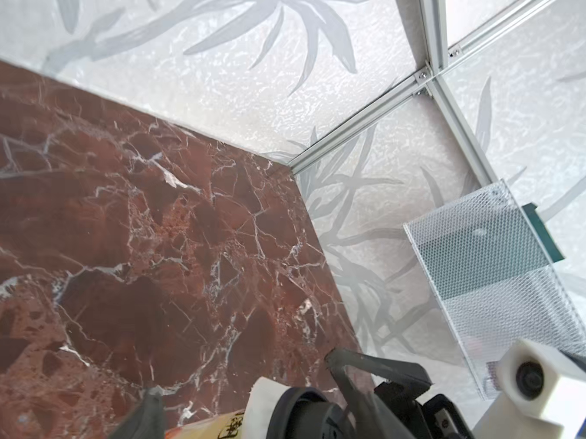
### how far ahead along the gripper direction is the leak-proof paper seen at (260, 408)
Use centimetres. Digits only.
4.0

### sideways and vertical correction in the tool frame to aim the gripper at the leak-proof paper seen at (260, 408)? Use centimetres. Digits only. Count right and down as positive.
0.1, 5.6

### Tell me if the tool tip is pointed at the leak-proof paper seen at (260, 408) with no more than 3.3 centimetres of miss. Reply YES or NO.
NO.

